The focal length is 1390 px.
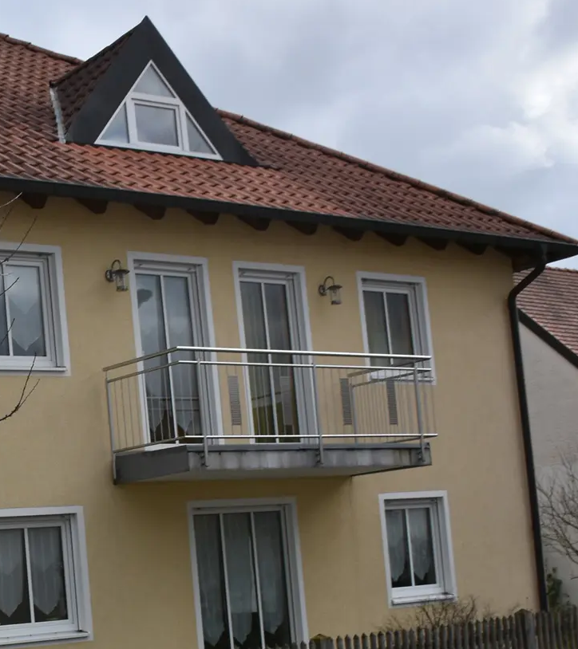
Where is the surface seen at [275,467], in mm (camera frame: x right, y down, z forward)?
(-150, 1534, 14897)

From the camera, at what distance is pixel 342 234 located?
57.5 feet

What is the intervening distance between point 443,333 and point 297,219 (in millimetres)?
2987

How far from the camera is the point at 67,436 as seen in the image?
14.6 meters

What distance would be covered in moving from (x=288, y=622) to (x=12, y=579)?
3660mm

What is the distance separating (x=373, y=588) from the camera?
16.9m

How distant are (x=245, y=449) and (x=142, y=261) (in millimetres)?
2591

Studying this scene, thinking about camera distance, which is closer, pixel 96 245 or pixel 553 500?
pixel 96 245

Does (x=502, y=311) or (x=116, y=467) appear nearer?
(x=116, y=467)

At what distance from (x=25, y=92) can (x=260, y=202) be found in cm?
365

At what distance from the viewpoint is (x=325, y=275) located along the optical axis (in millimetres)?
17305

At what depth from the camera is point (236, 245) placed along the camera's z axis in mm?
16558

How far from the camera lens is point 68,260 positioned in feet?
49.3

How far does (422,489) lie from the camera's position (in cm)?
1770

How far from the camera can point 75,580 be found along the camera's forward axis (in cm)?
1444

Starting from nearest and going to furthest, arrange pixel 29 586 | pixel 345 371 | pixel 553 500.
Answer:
pixel 29 586 → pixel 345 371 → pixel 553 500

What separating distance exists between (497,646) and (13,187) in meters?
6.67

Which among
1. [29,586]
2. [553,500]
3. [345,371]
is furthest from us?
[553,500]

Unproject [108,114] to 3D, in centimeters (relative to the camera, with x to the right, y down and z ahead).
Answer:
(-219, -255, 1694)

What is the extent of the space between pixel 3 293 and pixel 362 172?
8111 mm

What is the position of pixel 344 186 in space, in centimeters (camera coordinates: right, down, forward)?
(75, -186, 1877)

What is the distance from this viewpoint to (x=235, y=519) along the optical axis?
52.9ft

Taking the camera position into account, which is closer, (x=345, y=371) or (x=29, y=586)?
(x=29, y=586)
